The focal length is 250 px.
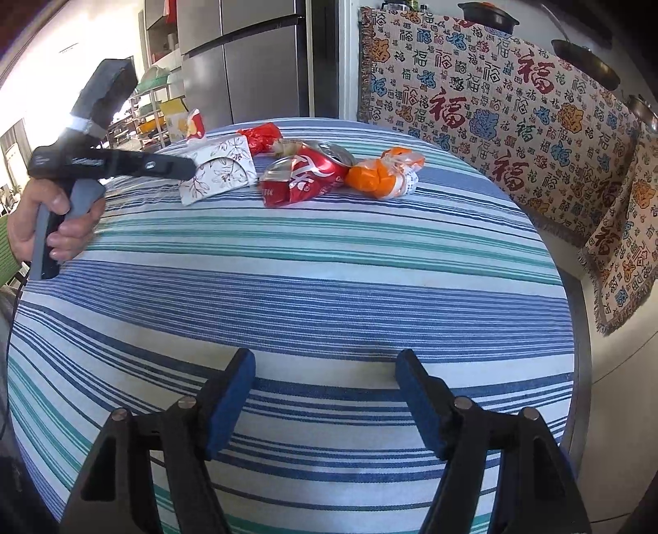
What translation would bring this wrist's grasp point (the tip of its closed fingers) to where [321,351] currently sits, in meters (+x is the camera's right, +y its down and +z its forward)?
(-0.003, -0.001, 0.005)

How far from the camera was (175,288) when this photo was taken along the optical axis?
0.525ft

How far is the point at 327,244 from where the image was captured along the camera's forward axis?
0.186m

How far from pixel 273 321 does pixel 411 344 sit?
0.081m

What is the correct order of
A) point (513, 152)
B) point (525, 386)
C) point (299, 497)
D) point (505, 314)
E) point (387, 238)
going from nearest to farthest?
point (299, 497), point (525, 386), point (505, 314), point (387, 238), point (513, 152)

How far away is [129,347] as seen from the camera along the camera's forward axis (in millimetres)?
129

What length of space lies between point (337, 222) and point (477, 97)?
698mm

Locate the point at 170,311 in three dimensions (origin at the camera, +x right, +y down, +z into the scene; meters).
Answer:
(-0.104, 0.018, 0.148)

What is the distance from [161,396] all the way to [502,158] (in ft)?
2.940

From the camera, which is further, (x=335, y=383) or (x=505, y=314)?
(x=505, y=314)

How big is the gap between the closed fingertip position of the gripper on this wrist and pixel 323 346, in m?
0.007

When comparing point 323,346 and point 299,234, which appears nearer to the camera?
point 323,346

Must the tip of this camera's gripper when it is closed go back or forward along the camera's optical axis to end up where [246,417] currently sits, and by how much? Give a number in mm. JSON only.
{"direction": "back", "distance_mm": 19}

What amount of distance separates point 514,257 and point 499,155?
640 mm

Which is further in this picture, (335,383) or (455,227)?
(455,227)

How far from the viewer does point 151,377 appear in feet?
0.387

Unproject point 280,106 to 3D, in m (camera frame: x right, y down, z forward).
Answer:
(-0.176, -0.707, 0.821)

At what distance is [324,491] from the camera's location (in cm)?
8.8

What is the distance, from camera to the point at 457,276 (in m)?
0.169

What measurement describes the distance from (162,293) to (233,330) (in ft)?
0.225

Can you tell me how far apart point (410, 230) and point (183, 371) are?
19.2cm

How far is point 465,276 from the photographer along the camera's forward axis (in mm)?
169

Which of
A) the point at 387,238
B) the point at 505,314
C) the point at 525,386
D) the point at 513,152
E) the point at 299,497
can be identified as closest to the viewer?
the point at 299,497

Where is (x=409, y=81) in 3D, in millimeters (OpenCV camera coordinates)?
(255, -616, 560)

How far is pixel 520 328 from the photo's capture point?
14.0 cm

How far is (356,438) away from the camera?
0.105 m

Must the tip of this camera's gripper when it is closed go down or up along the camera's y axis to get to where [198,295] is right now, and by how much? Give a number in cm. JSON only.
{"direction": "up", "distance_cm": 2.9}
